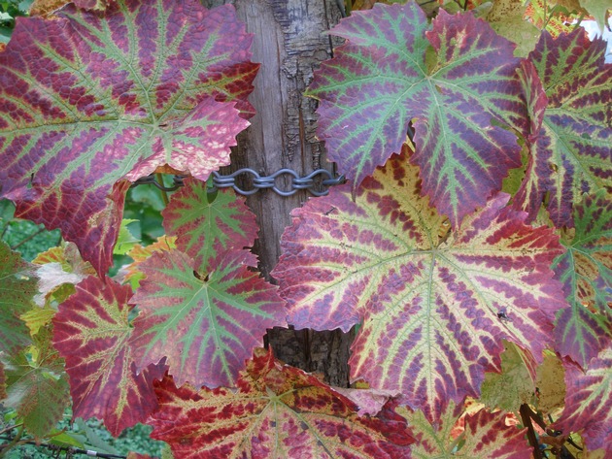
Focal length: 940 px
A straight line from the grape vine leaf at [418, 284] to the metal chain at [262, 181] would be 0.10 metres long.
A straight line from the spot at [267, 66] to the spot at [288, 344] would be 0.16 metres long.
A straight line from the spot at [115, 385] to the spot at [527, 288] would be 0.22 metres long.
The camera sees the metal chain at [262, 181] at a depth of 0.51 metres.
